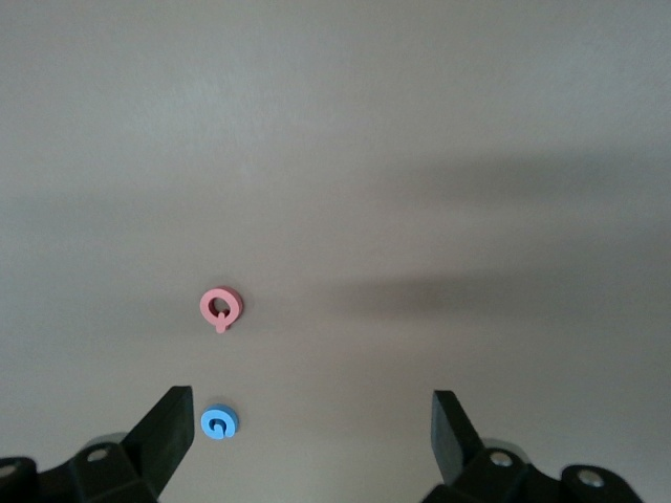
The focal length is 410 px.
Sweeping a ruler's edge bottom-to-top across the picture, which object does it meet first, the pink letter at column 220, row 308 or the blue letter at column 218, row 421? The blue letter.
To bring the pink letter at column 220, row 308 to the middle of the view, should the image content be dragged right or left? Right.
If objects in the photo were listed from top to bottom, which of the blue letter at column 218, row 421 or the pink letter at column 220, row 308 would come earlier? The pink letter.
